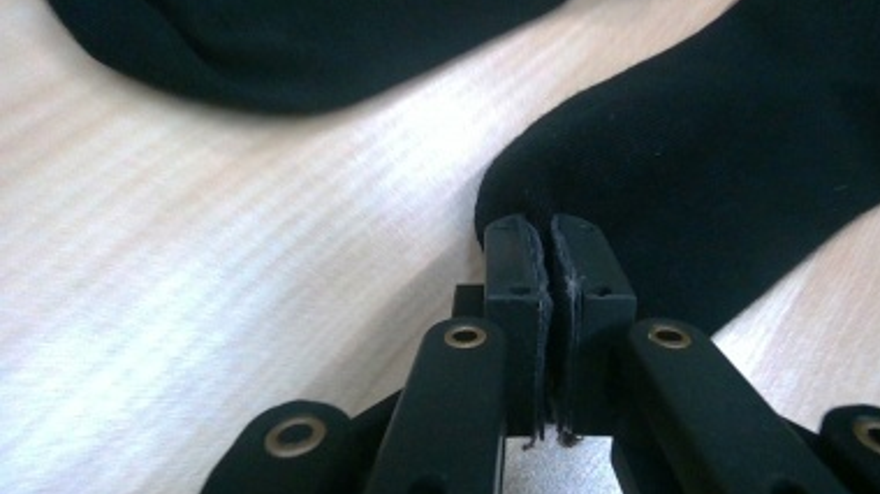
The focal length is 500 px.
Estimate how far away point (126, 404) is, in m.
0.096
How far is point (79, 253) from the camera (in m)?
0.107
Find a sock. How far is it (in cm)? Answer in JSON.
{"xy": [721, 154], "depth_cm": 14.1}
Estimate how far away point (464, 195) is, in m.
0.126
